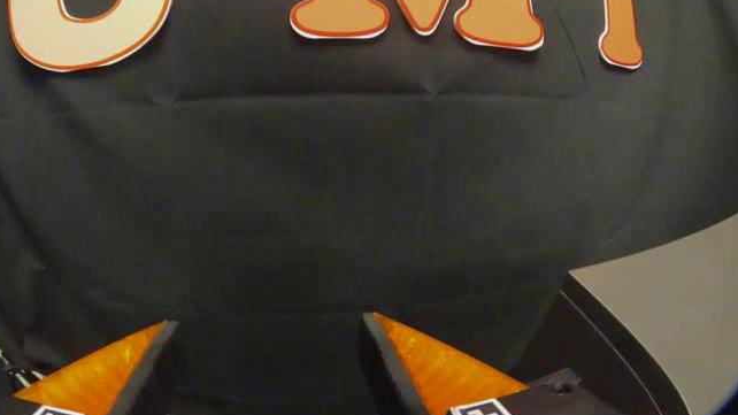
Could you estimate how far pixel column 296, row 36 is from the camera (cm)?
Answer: ~40.1 centimetres
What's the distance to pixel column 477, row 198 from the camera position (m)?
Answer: ~0.556 metres
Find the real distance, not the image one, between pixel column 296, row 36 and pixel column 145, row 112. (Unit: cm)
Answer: ~22.4 centimetres
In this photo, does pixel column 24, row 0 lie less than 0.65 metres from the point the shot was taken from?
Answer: Yes
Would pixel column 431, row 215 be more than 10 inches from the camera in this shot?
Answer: Yes
